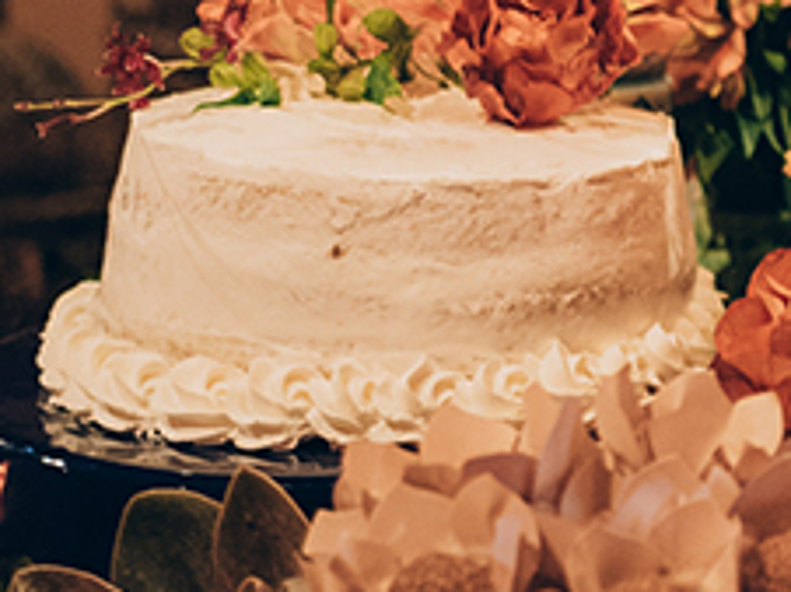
Query: Find the distance between the floral cake topper @ (411, 29) and the camera. I need it in metres. Leave out the unit.
Result: 1.71
Query: How much is the distance from the surface at (316, 57) to the white cake @ (376, 264), in metres? Leave out the unit.
Result: 0.13
Query: Report the point-to-point distance between the floral cake topper @ (411, 29) and the surface at (281, 422). I need it in metres. Leave out the unit.
Result: 0.17
Query: How far is it from the surface at (463, 64) over to the surface at (232, 225), in metres? Leave out the unit.
Result: 0.10
